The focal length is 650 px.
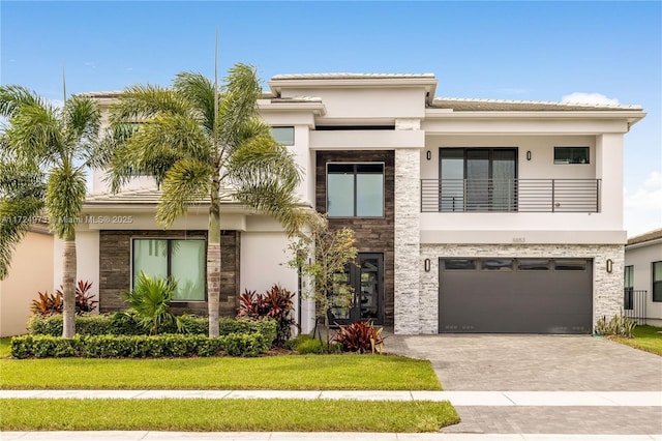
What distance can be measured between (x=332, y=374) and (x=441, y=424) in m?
4.05

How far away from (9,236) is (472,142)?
572 inches

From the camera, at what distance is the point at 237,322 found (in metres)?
16.1

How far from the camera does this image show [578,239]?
20.5 meters

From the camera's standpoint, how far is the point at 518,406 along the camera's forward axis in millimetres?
10156

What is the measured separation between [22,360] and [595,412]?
39.7 ft

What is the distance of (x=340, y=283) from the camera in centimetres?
2109

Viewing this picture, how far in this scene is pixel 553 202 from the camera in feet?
70.3

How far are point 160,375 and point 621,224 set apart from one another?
15184mm

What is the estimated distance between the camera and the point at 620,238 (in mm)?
20406

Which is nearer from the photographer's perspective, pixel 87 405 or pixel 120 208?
pixel 87 405

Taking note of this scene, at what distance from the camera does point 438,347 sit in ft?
56.9

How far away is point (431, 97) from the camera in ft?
71.6

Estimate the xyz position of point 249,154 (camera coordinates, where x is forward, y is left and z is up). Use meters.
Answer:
(15.25, 1.92, 1.55)

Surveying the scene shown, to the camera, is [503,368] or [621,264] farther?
[621,264]

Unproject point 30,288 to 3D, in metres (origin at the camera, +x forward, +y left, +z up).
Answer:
(21.64, 10.07, -2.27)

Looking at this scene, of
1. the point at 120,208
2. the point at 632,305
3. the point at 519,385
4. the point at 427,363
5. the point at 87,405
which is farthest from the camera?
the point at 632,305

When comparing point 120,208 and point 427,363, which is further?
point 120,208

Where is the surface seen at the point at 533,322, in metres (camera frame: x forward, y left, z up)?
(20.72, -6.49, -3.27)

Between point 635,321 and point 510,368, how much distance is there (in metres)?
13.8

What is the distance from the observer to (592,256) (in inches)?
811

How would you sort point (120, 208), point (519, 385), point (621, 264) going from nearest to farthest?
point (519, 385)
point (120, 208)
point (621, 264)

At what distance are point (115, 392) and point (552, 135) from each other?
53.5ft
